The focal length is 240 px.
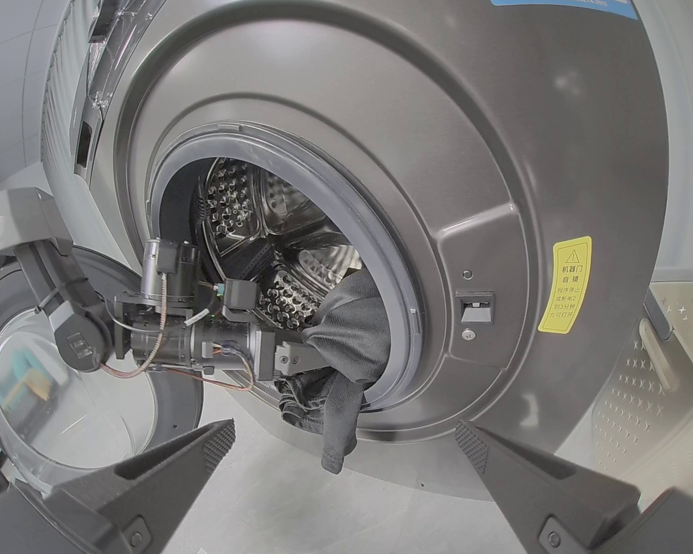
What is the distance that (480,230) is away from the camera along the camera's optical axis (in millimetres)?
104

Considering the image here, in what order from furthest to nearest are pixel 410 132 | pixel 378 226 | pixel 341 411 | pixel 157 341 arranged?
1. pixel 341 411
2. pixel 157 341
3. pixel 378 226
4. pixel 410 132

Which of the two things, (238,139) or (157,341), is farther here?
(157,341)

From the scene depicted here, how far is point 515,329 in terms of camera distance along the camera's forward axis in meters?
0.117

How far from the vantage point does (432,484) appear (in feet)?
0.999

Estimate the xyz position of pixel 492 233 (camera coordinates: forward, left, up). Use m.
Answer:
(0.101, -0.068, 0.022)

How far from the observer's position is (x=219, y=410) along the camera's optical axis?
71.7 cm

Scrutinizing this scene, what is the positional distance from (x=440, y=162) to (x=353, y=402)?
21.5 centimetres

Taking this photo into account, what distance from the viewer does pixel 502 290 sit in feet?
0.368

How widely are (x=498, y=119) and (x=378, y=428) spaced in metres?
0.310

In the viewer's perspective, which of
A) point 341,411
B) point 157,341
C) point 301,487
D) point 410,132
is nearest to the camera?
point 410,132

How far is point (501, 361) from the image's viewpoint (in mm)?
133

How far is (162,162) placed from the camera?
0.164 meters

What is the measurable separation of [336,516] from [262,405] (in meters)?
0.293

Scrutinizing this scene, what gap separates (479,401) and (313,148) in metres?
0.210

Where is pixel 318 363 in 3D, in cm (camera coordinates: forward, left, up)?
(22.6, 2.8, -8.6)

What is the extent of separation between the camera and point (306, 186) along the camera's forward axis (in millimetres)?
128

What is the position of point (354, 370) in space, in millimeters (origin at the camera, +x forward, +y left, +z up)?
(216, -8, -89)

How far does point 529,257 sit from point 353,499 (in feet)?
1.820

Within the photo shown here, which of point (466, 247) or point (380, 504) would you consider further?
point (380, 504)

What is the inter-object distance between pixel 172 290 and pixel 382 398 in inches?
8.74

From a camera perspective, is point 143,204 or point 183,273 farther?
point 143,204

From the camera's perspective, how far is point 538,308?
10.3 centimetres
